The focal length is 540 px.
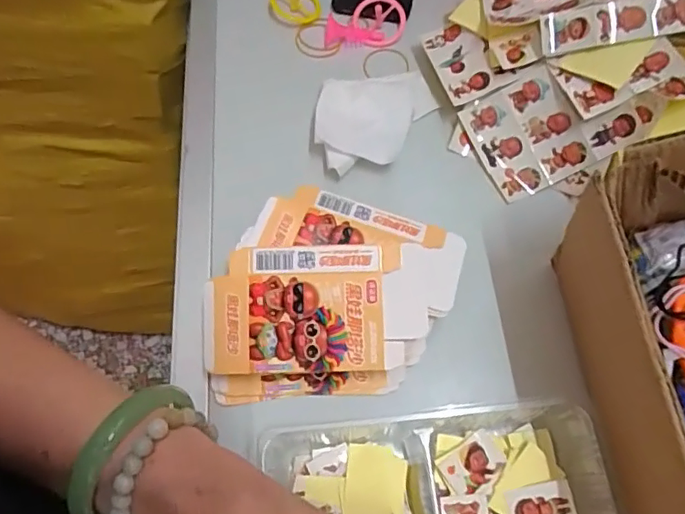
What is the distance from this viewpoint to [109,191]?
28.41 inches

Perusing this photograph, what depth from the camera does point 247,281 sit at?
0.360 meters

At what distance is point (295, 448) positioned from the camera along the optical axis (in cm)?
36.8

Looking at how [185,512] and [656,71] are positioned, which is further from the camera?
[656,71]

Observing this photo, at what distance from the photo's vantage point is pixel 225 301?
0.358m

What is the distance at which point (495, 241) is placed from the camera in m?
0.440

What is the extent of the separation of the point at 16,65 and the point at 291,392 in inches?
17.77

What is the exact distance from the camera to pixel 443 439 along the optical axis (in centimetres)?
35.4

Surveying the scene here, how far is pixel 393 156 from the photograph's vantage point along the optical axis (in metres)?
0.447

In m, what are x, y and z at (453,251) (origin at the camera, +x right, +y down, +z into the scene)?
(0.080, -0.004, 0.390)

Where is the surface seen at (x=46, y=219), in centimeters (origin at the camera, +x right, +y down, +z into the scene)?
(-43.3, -5.5, 78.3)

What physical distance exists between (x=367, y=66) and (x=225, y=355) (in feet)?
0.993

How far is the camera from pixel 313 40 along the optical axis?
0.509 meters

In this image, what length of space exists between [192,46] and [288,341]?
0.332 metres

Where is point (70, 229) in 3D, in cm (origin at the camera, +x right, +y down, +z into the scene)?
(-40.5, -4.1, 79.8)

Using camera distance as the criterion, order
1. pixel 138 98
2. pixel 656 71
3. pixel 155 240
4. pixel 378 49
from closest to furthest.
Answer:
pixel 656 71 < pixel 378 49 < pixel 138 98 < pixel 155 240

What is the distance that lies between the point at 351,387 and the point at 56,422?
187 millimetres

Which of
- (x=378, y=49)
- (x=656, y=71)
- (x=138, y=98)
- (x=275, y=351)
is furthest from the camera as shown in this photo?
(x=138, y=98)

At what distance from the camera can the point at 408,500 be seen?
1.157 feet

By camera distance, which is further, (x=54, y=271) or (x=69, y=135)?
(x=54, y=271)

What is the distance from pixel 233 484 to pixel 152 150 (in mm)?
526

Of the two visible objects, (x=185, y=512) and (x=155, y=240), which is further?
(x=155, y=240)

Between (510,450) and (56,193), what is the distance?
664mm
